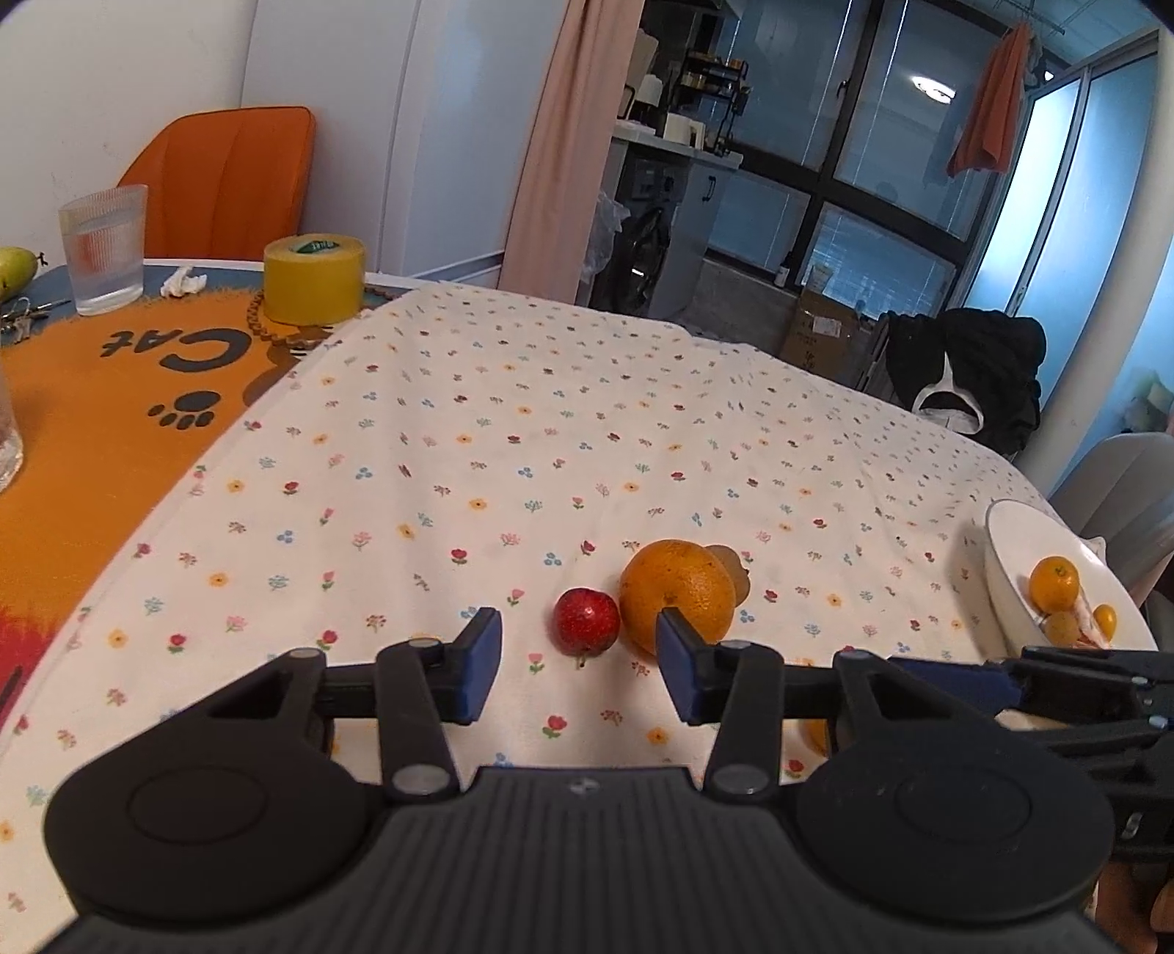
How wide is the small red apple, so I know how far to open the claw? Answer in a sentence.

I'd estimate 2.3 centimeters.

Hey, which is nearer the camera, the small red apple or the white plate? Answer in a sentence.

The small red apple sits closer.

